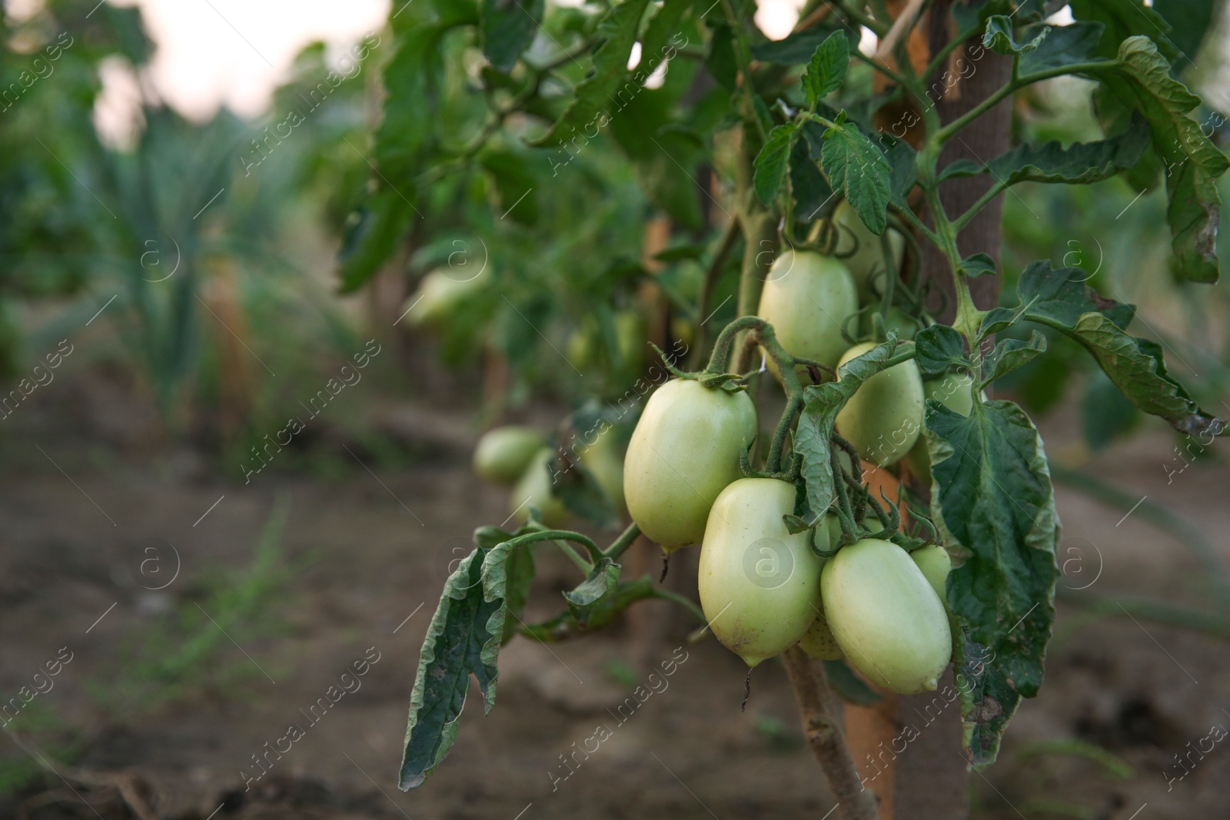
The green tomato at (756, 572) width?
0.042 m
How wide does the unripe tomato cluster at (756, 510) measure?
0.125 m
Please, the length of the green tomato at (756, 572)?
0.062 m
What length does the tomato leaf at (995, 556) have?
0.117 m
